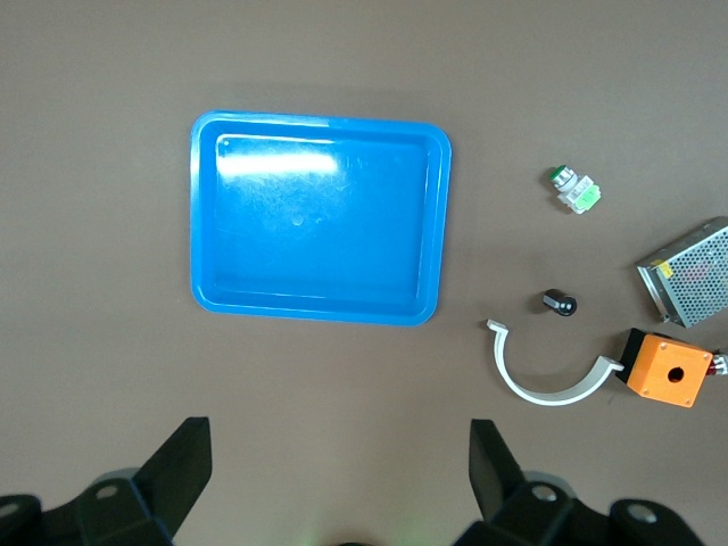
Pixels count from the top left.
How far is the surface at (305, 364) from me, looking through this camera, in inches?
25.2 in
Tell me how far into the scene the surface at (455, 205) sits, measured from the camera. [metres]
0.595 m
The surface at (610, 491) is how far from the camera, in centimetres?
67.0 cm
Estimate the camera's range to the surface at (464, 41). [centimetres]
55.5 cm
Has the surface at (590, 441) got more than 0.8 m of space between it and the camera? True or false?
false
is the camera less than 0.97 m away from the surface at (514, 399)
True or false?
true
